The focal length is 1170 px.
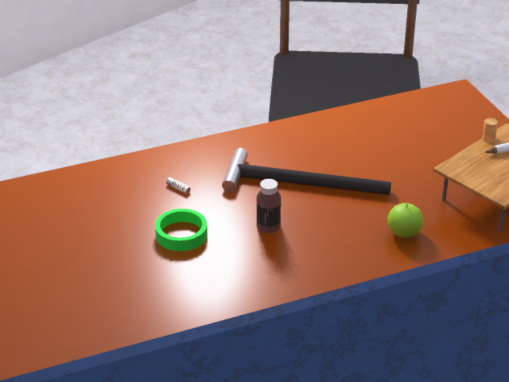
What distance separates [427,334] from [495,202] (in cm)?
49.0

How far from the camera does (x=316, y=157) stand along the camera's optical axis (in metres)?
2.294

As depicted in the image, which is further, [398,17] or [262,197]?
[398,17]

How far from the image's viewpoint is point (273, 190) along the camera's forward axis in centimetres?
205.3

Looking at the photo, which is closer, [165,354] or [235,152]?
[165,354]

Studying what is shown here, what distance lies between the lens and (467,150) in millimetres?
2177

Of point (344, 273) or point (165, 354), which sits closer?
point (165, 354)

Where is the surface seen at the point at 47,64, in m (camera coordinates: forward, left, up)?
(4.457, 0.792, 0.485)

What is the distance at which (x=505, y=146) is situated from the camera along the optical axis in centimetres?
216.2

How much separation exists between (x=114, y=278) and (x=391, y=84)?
5.407 feet

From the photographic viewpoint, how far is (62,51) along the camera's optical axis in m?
4.517

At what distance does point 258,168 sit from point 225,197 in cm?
9.0

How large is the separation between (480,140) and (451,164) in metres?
0.103

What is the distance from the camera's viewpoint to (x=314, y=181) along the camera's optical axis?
219.9cm

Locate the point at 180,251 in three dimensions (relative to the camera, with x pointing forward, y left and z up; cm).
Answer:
(205.8, 13.1, -10.6)

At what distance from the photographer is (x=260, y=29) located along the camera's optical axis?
4.682 m

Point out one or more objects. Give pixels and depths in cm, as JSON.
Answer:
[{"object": "cylinder", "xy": [490, 130], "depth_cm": 218.2}]

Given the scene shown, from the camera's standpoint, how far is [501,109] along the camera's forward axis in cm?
419.4
